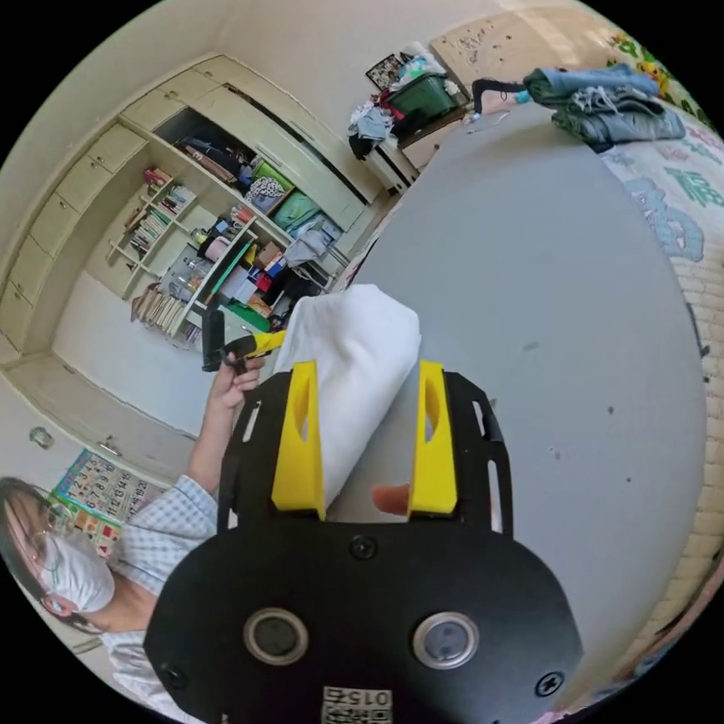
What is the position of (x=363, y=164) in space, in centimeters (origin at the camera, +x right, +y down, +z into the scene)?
(0.6, -221.5, 210.9)

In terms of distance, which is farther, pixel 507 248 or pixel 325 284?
pixel 325 284

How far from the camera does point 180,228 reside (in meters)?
1.732

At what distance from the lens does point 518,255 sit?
8.01 inches

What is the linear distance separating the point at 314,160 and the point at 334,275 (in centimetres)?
127.4

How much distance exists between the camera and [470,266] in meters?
0.244

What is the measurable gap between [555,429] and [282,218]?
2.485m

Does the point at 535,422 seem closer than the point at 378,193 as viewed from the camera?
Yes

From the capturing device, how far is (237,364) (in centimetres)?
38.3

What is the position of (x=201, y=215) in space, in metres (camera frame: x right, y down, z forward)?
(-1.713, -1.563, 1.882)

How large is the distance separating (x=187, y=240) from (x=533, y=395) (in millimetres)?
2861

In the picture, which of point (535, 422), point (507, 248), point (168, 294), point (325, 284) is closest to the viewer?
point (535, 422)

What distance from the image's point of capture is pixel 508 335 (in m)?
0.176

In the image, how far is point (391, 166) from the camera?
5.208 ft

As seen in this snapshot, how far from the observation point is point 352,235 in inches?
90.30

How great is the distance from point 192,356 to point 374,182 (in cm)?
281.3

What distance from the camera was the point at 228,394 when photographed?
39.6 centimetres

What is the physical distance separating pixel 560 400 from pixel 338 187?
271.6cm

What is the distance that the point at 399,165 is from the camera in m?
1.538

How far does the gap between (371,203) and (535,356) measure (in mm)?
2790

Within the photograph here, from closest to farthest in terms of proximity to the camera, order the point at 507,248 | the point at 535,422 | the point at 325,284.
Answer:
the point at 535,422 < the point at 507,248 < the point at 325,284

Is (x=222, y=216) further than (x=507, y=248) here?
Yes

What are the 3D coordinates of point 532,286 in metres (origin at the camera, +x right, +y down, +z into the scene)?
(0.158, -0.071, 0.179)
